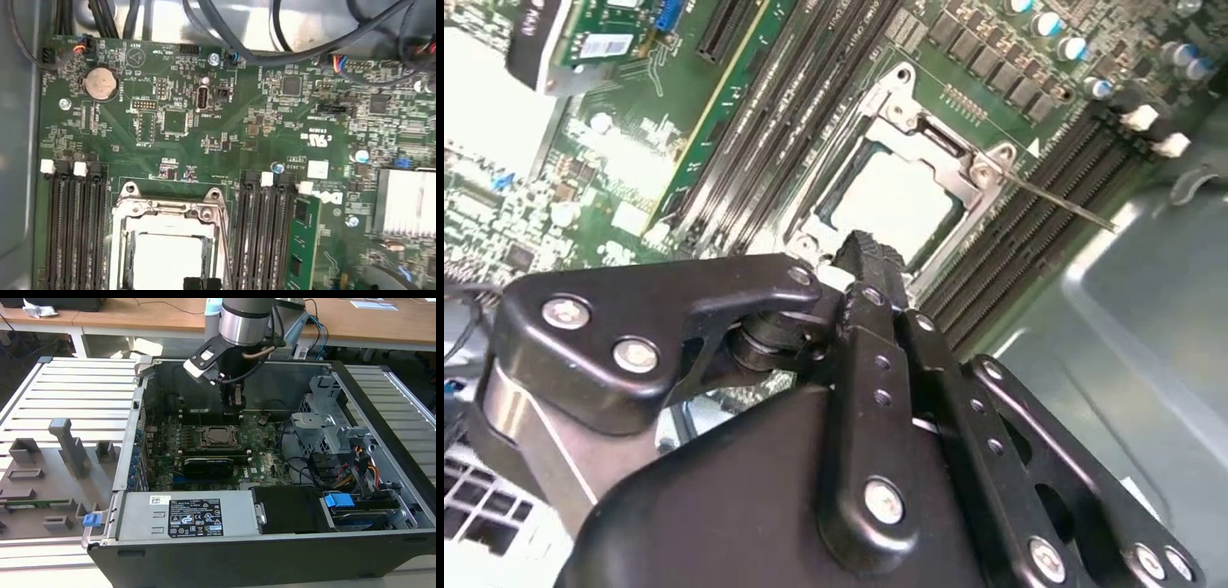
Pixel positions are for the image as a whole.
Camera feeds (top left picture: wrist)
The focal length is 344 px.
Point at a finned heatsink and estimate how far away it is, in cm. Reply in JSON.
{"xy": [414, 202], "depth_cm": 21.7}
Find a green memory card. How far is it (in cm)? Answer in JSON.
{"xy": [304, 260], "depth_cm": 20.2}
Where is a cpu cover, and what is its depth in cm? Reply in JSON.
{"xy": [168, 206], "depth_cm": 22.1}
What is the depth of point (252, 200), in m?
0.224
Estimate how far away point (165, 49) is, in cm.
22.1
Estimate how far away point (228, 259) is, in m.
0.227
